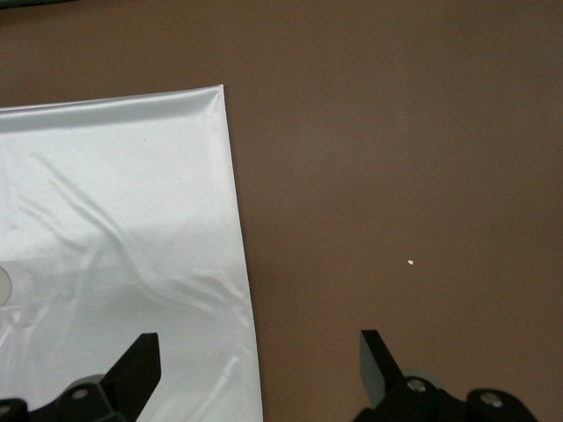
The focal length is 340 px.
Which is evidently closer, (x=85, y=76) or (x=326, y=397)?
(x=85, y=76)

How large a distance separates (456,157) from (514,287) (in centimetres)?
27.0

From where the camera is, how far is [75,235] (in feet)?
1.976

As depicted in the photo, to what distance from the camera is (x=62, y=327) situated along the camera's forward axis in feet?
2.021

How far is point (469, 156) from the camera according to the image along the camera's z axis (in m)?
0.612

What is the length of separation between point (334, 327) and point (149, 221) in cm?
39.0

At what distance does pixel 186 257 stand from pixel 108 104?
0.977ft

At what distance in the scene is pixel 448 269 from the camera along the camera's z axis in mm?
630

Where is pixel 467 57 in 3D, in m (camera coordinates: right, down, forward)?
(0.326, -0.274, 0.596)

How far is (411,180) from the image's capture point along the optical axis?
61.3cm

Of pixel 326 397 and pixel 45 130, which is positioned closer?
pixel 45 130

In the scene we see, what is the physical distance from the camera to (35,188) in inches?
23.33

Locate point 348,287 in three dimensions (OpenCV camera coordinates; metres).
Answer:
(0.120, 0.138, 0.627)

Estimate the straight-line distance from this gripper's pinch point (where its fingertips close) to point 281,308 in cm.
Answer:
47.8

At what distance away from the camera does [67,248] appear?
604 mm

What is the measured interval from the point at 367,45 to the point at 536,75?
309 millimetres

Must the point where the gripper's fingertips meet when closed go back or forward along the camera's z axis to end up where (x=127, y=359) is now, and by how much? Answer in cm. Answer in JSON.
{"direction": "back", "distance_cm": 4.1}

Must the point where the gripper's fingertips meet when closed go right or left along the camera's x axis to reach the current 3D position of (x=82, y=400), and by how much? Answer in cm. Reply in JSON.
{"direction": "left", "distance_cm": 4.8}

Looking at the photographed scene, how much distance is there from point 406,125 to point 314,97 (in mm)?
172

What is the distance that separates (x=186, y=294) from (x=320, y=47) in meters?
0.500

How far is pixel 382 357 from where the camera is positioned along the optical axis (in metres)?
0.123

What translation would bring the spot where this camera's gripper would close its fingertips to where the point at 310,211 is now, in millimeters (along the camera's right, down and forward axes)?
(60, -61, 449)

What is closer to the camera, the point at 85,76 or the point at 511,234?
the point at 85,76

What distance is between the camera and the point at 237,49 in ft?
1.915

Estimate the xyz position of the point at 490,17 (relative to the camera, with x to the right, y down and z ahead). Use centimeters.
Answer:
(36.3, -34.3, 59.1)
